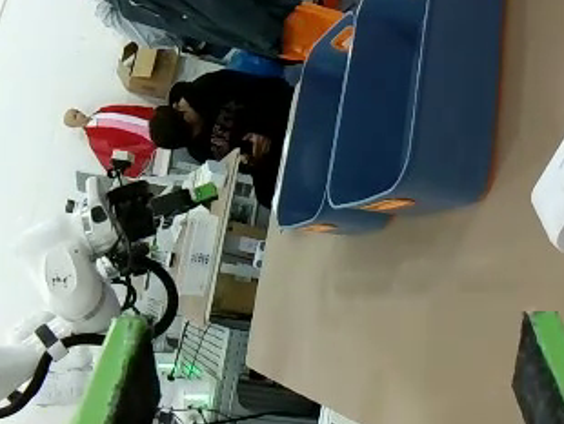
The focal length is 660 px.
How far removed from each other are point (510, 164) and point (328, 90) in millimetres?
436

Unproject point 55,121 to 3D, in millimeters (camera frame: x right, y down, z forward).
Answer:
(-1758, -676, 4863)

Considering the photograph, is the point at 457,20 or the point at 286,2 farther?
the point at 286,2

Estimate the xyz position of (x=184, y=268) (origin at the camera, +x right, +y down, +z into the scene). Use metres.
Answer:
(-0.345, 0.202, 2.318)

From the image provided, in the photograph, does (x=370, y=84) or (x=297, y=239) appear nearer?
(x=370, y=84)

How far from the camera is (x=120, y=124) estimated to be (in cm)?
512.5

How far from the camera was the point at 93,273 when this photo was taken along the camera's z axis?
0.979 meters

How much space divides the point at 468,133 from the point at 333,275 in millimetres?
400

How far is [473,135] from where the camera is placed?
1.926 ft

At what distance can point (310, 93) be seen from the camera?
0.961 m

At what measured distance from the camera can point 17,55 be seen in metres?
4.729

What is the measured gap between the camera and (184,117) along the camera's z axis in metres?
3.012

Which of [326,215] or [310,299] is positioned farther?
[310,299]

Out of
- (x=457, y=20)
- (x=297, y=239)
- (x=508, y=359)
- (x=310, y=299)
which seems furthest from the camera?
(x=297, y=239)

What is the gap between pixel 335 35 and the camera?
90.4 centimetres

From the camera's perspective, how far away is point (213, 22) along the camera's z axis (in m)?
2.168

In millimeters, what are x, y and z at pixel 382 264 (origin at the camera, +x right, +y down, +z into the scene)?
(121, 65, 787)

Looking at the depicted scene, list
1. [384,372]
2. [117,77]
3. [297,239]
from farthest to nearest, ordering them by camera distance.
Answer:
[117,77] → [297,239] → [384,372]

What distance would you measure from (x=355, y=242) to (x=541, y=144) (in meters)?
0.386

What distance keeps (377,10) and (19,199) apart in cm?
445.1

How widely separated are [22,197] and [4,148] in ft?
1.297

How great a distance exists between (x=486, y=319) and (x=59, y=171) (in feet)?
15.448

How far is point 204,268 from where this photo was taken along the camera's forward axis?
2.170 meters
